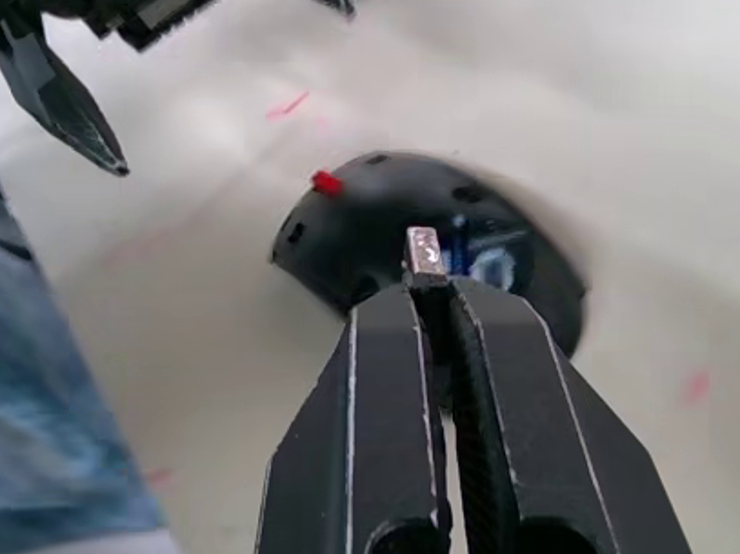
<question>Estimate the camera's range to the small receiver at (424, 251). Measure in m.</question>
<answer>Approximately 0.107 m.</answer>
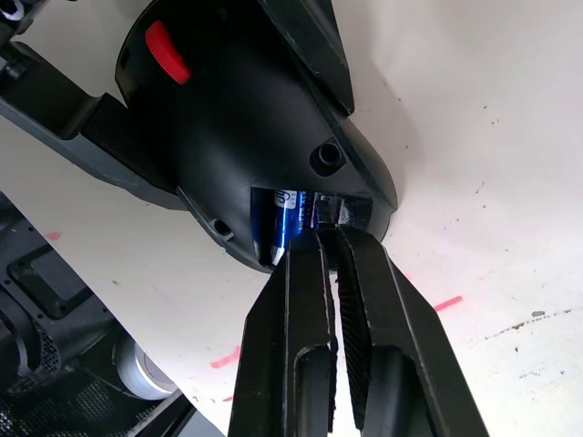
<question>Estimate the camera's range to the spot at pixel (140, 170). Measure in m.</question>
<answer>Approximately 0.114 m.</answer>
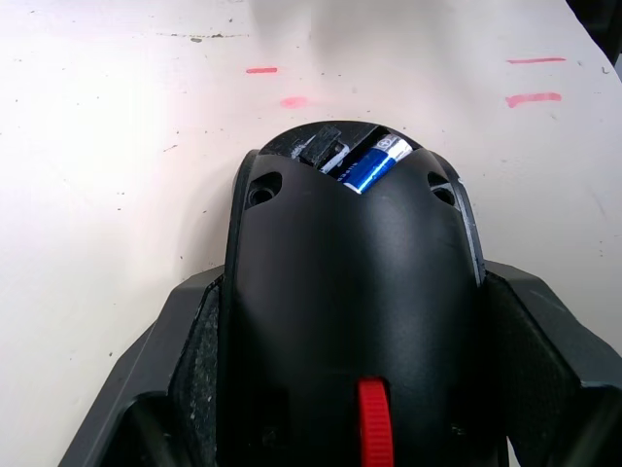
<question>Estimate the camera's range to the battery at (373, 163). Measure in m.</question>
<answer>Approximately 0.096 m.</answer>
